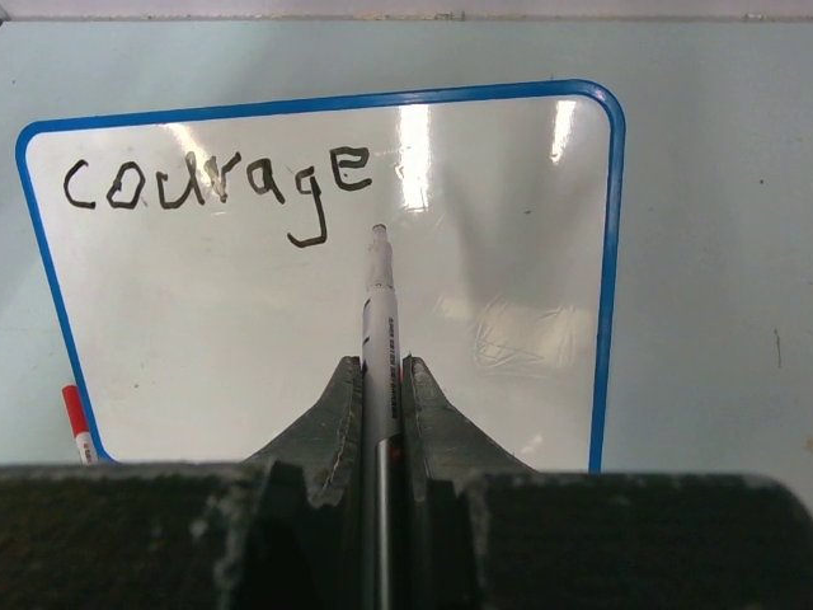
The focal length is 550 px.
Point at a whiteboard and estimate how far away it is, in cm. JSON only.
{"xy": [206, 209], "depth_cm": 27.1}
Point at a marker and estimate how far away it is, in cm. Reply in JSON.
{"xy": [81, 444], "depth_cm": 37.0}
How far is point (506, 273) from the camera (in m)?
0.25
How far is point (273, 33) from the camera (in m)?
0.58
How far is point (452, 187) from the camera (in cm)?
24.1
